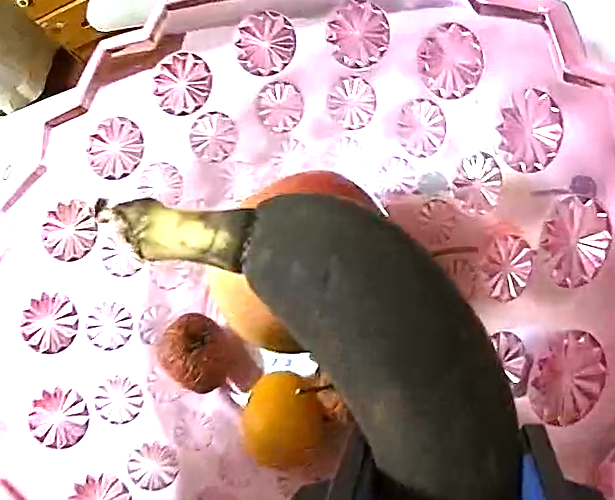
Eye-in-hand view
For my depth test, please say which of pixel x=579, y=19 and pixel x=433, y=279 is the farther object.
pixel x=579, y=19
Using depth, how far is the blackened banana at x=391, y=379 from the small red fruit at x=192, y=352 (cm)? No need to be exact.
Just about 14cm.
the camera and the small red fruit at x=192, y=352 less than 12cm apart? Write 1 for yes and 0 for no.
0
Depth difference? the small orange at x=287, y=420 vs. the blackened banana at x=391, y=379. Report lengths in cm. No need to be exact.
It's 9cm deeper.
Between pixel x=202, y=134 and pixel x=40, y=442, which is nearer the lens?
Pixel x=40, y=442 is closer.
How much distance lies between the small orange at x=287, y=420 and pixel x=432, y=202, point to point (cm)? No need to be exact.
They're about 10cm apart.
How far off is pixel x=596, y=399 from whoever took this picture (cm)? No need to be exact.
Approximately 13cm.
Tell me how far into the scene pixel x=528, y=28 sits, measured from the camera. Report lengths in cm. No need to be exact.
Approximately 16cm.
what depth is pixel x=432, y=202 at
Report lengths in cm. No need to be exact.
21cm.
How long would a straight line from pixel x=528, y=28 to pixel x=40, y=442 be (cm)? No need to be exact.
About 24cm.
